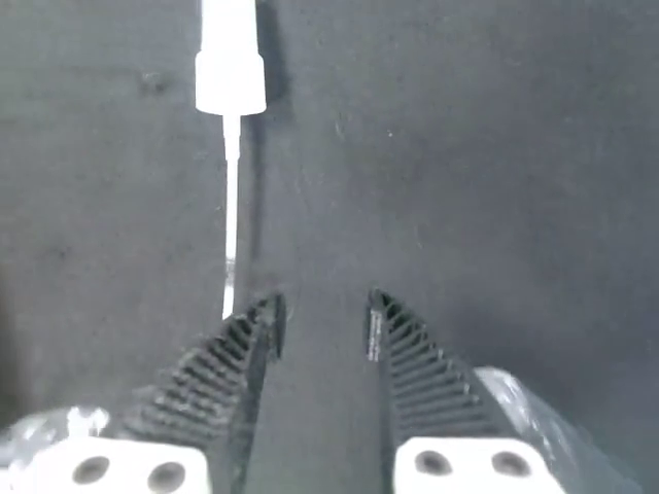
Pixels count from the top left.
I need to know if point <109, 206> is closer than 330 millimetres to the camera. Answer yes or no.
Yes
What distance separates point <133, 369> from the camera?
187 millimetres
what depth is point <179, 278> at
181 millimetres
Give me the range from the camera to point <162, 40>.
167 millimetres
Tell me the distance between point <133, 369> and point <162, 40>.
126 millimetres
What's the camera's distance to point <499, 169>?
179 millimetres
